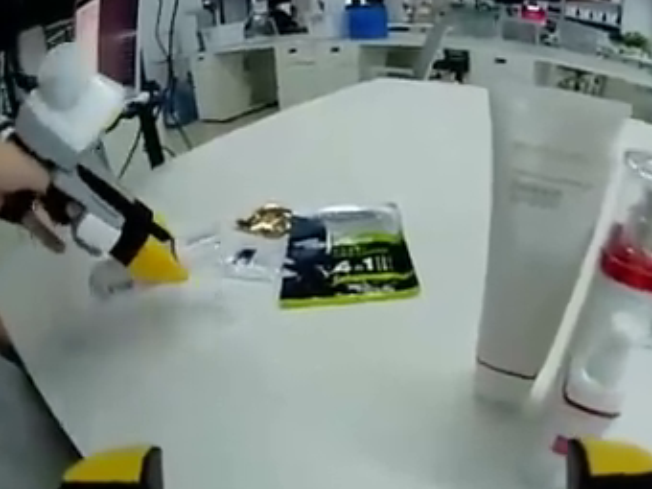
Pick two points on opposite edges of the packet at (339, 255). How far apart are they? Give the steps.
Actual size ≈ 12.0 cm
Edge pixels: (282, 262), (408, 247)
Size in pixels = √((408 − 282)² + (262 − 247)²) = 127 px
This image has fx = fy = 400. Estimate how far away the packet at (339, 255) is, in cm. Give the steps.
Depth = focal length × actual size / size in pixels = 400 × 12.0 / 127 = 37.8 cm
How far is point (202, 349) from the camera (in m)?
0.29
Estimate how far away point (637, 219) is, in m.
0.14
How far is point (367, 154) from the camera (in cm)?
60.0
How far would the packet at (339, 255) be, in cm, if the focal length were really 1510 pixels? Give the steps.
Depth = focal length × actual size / size in pixels = 1510 × 12.0 / 127 = 142.7 cm
